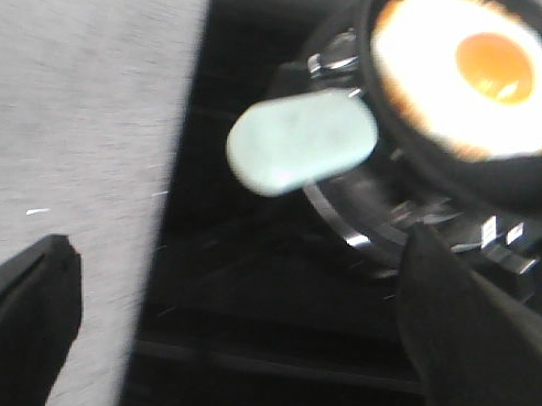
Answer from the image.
In camera coordinates, the pan at 518,176 has a depth of 27.1 cm.
The distance from the camera to the fried egg at 469,70 comes out to 27.5 cm.
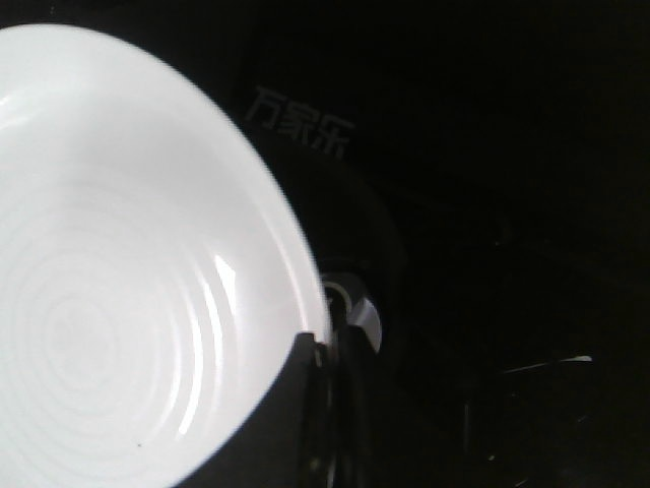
In camera coordinates, the plate at 111,265 has a depth of 15.1 cm.
The distance from the camera to the spot at pixel 579,208 comes out to 17.5 cm.
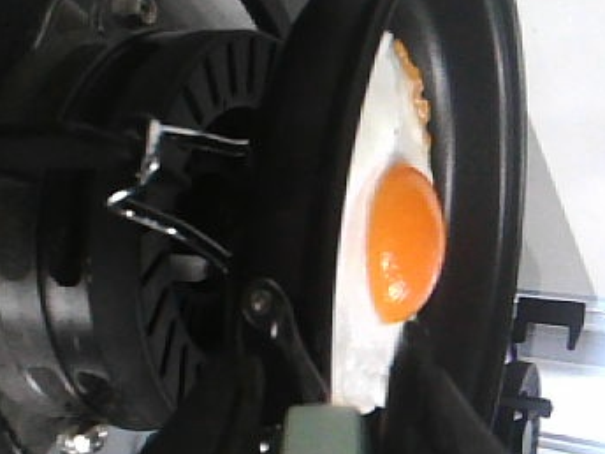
In camera coordinates, the fried egg at 394,220 has a depth of 22.8 cm.
The distance from the camera to the spot at pixel 236,146 comes out to 22.9 cm.
